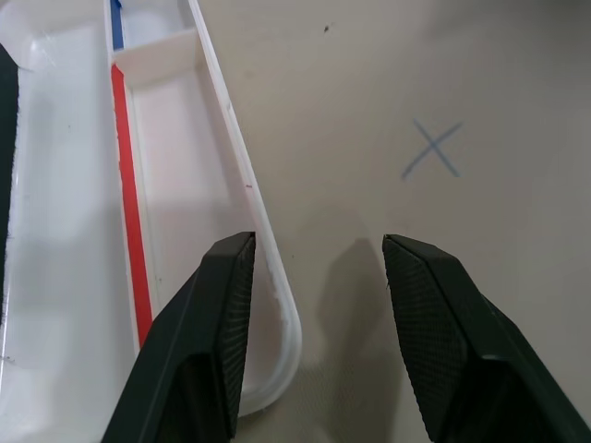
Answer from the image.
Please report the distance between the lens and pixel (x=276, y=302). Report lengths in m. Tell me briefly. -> 0.103 meters or so.
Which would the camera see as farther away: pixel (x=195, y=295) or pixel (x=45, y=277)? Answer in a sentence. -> My answer is pixel (x=45, y=277).
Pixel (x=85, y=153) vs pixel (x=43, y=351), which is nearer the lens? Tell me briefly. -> Pixel (x=43, y=351).
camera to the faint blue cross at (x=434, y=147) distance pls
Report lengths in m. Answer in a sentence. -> That's 0.124 meters.
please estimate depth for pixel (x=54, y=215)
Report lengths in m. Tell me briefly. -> 0.132 meters from the camera.
